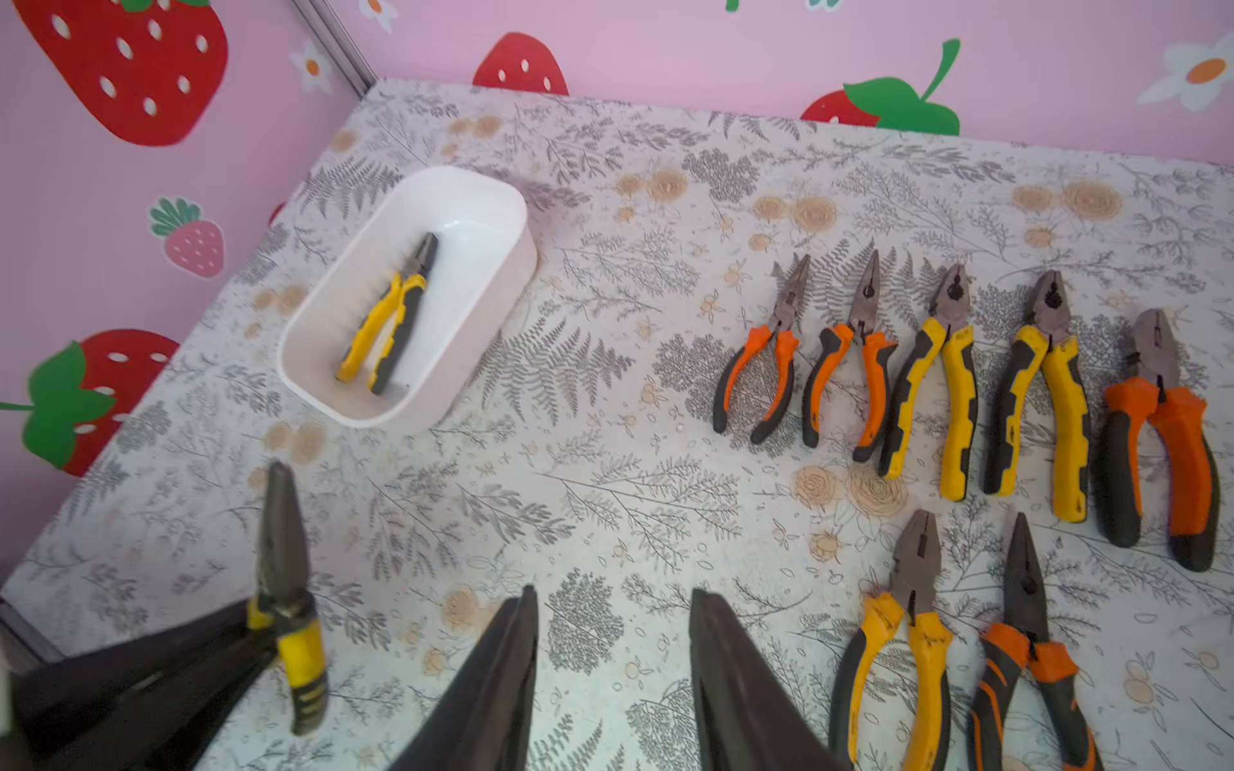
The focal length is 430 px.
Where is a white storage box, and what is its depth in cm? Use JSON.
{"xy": [447, 202], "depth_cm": 47.0}
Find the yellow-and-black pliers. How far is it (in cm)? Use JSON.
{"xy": [1047, 346], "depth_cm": 31.1}
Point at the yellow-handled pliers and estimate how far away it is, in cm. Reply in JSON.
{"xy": [919, 555], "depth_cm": 27.7}
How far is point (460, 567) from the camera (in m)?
0.35
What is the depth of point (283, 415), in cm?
44.2
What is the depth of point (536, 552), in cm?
34.2
